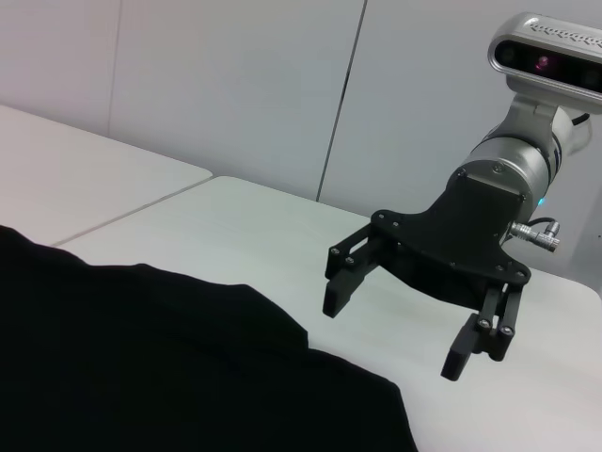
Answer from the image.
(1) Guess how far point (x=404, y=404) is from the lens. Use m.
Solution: 0.452 metres
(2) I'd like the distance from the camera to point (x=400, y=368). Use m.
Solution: 0.499 metres
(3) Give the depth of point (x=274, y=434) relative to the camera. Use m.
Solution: 0.377 metres
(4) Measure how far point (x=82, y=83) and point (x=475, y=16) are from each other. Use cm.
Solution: 63.0 centimetres
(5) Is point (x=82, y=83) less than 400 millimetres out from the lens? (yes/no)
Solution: No
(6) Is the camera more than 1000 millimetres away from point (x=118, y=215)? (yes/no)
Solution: No
